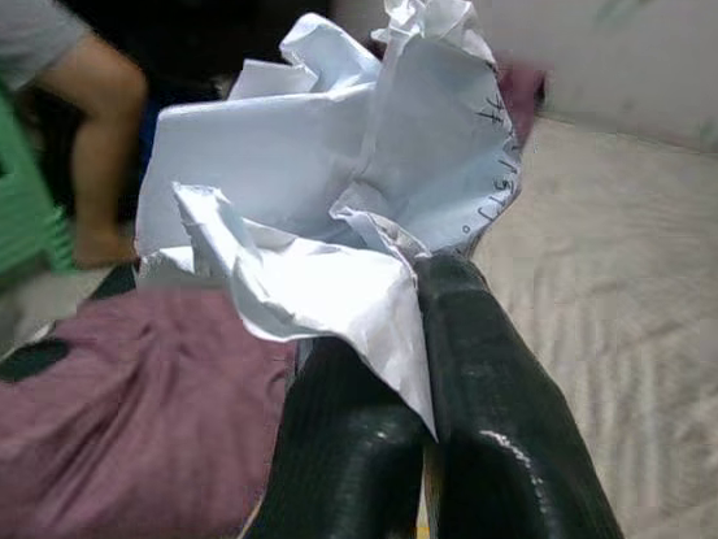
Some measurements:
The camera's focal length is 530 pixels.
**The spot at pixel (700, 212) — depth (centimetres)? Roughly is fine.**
98

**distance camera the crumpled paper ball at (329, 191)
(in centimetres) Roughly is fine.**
10

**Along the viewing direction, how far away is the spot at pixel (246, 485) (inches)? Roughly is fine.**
17

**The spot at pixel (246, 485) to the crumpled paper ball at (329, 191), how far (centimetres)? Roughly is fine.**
40

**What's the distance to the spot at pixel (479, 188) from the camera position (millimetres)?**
105

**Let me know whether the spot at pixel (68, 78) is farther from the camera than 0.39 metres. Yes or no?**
yes

